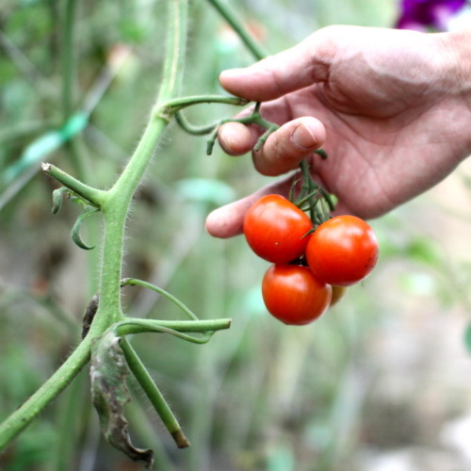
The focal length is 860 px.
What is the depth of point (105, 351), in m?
0.382
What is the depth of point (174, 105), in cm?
46.4
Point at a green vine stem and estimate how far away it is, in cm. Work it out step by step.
Location: (154, 394)
Edge pixels: (121, 339), (185, 447)
Size in pixels = sqrt((185 - 121)**2 + (447 - 339)**2) = 126 px
Real size ~ 5.9 cm
Depth = focal length * real size / size in pixels = 860 * 5.9 / 126 = 40.3 cm
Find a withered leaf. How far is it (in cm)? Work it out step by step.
Location: (113, 396)
Edge pixels: (100, 337), (132, 459)
Size in pixels = sqrt((132 - 100)**2 + (459 - 337)**2) = 126 px
Real size ~ 5.6 cm
Depth = focal length * real size / size in pixels = 860 * 5.6 / 126 = 38.2 cm
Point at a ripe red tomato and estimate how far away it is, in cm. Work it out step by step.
Location: (342, 251)
Edge pixels: (313, 271), (372, 230)
Size in pixels = sqrt((372 - 313)**2 + (271 - 230)**2) = 72 px
Real size ~ 3.9 cm
Depth = focal length * real size / size in pixels = 860 * 3.9 / 72 = 46.6 cm
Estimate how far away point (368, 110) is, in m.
0.579
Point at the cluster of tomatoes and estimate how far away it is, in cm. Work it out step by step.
Location: (307, 257)
Edge pixels: (244, 226), (357, 282)
Size in pixels = sqrt((357 - 244)**2 + (282 - 226)**2) = 126 px
Real size ~ 7.0 cm
Depth = focal length * real size / size in pixels = 860 * 7.0 / 126 = 47.8 cm
